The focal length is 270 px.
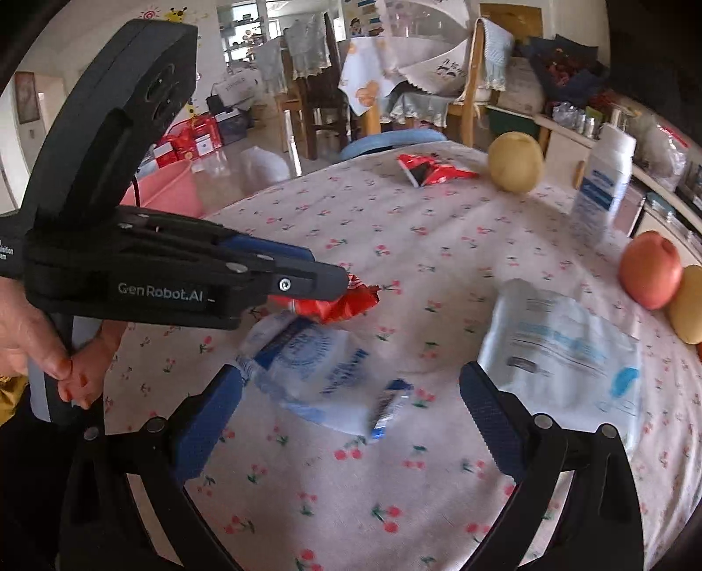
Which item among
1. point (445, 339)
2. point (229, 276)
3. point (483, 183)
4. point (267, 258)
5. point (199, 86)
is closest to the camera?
point (229, 276)

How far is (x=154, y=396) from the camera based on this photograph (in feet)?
0.46

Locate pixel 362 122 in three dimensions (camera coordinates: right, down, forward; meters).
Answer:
(0.047, -0.885, 1.229)

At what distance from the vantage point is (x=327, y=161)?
5.180 ft

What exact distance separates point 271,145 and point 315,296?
251.7 cm

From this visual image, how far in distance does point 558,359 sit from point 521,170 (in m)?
0.24

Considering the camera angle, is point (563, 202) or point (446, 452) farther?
point (563, 202)

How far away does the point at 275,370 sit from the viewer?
0.415ft

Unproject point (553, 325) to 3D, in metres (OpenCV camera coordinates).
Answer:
(0.120, 0.021, 0.129)

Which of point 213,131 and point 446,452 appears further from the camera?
point 213,131

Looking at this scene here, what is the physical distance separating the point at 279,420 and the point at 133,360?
0.14 meters

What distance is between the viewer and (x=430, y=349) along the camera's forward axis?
15.6cm

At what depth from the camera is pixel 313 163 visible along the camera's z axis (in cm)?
159.8

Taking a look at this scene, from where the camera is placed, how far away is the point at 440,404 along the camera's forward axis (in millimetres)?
132

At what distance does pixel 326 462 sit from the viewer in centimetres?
11.5

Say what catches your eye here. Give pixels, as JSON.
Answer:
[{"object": "clear blue-printed plastic bag", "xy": [315, 368]}]

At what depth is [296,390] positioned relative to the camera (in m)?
0.12

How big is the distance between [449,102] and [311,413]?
4.681ft
